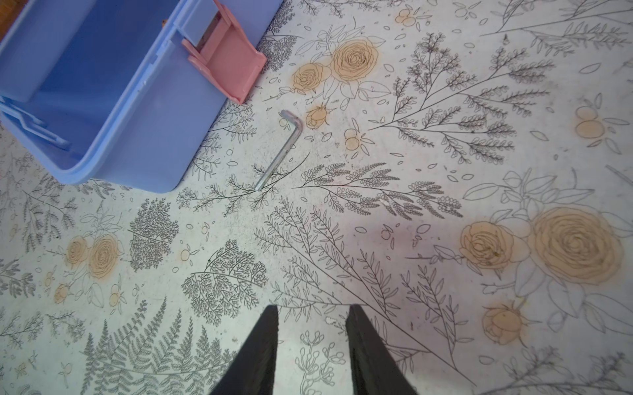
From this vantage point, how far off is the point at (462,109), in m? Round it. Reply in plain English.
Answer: The distance between the lens and the point at (462,109) is 0.15 meters.
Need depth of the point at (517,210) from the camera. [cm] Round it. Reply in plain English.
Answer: The range from the camera to the point at (517,210) is 13 centimeters.
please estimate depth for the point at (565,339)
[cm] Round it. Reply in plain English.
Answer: The point at (565,339) lies at roughly 11 centimeters from the camera.
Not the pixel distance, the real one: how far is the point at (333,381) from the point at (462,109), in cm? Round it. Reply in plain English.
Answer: The direct distance between the point at (333,381) and the point at (462,109) works out to 19 centimeters.
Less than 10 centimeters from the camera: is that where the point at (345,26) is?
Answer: no
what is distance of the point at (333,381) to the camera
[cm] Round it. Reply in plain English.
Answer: Along the camera's viewing axis, the point at (333,381) is 14 centimeters out.
